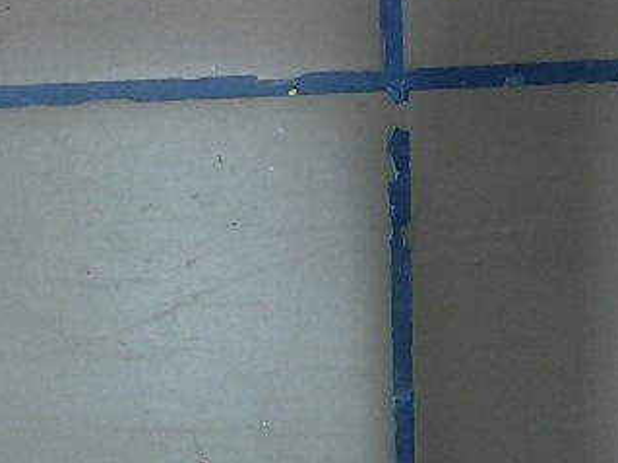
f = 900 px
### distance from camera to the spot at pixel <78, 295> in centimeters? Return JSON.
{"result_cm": 43.9}

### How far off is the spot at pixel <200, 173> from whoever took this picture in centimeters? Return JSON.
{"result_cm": 42.1}

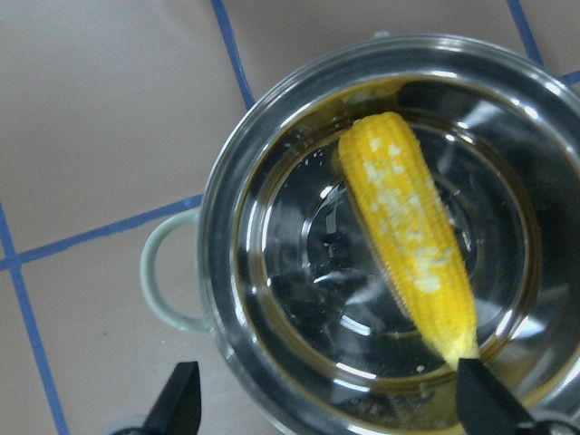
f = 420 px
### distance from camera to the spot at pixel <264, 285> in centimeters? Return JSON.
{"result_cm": 28.1}

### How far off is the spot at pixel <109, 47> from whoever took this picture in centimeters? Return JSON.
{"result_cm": 36.9}

